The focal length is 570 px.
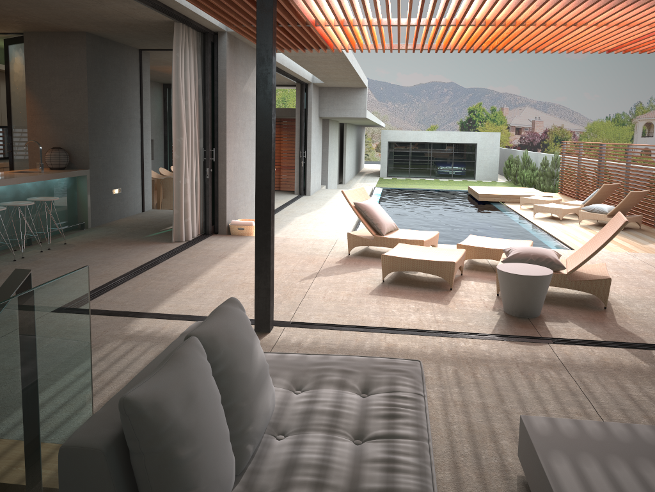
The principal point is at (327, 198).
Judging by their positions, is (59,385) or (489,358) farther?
(489,358)

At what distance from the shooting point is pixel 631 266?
22.7 ft

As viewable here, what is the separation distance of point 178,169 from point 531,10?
15.7ft

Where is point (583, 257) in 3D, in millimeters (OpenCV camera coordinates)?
(2459, 564, 5439)

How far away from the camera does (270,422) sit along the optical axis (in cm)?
224

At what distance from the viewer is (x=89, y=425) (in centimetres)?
150

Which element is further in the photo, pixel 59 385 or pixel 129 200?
pixel 129 200

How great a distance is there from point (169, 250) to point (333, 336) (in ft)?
11.7

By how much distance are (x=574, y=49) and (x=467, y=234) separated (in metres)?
4.01

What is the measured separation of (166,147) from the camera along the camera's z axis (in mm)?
17832

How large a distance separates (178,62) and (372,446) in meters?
6.45

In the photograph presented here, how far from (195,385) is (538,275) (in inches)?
151

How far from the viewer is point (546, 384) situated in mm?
3526

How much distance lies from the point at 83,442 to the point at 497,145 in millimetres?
32934

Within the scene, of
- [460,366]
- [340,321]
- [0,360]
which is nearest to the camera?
[0,360]

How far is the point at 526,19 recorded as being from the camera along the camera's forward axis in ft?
19.5

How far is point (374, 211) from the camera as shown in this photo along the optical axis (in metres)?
7.23

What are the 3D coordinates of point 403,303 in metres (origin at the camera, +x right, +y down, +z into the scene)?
(0.70, 0.97, 5.23)

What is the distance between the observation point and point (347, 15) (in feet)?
19.7

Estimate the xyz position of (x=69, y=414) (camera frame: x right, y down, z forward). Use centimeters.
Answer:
(-99, 83, 217)

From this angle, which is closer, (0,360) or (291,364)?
(0,360)

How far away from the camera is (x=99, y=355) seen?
3.84 meters

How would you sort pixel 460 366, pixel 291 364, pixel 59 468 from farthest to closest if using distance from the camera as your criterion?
pixel 460 366 → pixel 291 364 → pixel 59 468
